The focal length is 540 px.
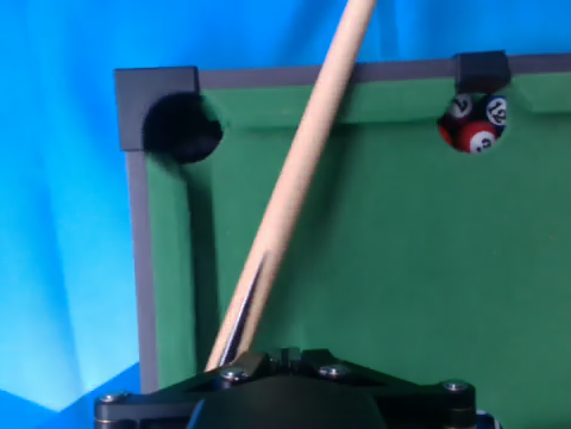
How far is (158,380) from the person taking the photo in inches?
10.78

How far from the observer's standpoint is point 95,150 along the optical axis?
13.08 inches

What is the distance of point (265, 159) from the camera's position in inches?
11.01

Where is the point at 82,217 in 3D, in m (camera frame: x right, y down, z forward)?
(-0.126, 0.002, 0.337)

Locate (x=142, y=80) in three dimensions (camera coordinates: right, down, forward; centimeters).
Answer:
(-6.8, -6.4, 25.7)

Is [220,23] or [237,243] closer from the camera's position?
[237,243]

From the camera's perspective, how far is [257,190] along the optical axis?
282mm

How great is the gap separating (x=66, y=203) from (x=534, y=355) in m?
0.286

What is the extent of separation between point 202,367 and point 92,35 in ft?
0.672

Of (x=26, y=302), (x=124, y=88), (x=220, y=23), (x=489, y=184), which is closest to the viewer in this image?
(x=124, y=88)

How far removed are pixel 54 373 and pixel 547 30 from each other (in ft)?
1.221

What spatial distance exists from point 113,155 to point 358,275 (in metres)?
0.167

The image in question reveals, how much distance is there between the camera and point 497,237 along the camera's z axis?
0.282 meters

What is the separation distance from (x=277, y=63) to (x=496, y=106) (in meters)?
0.129

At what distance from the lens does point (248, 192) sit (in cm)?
28.2

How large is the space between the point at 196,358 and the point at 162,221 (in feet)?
0.241

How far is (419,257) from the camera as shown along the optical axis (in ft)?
0.933

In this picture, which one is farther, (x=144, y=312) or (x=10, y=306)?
(x=10, y=306)

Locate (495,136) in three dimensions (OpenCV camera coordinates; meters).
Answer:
(0.117, -0.043, 0.297)

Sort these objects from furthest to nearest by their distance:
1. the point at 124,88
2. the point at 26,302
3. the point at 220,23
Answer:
1. the point at 26,302
2. the point at 220,23
3. the point at 124,88

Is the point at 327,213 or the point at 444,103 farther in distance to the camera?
the point at 327,213

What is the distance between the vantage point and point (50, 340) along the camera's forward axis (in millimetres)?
347

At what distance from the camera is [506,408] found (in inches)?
11.53
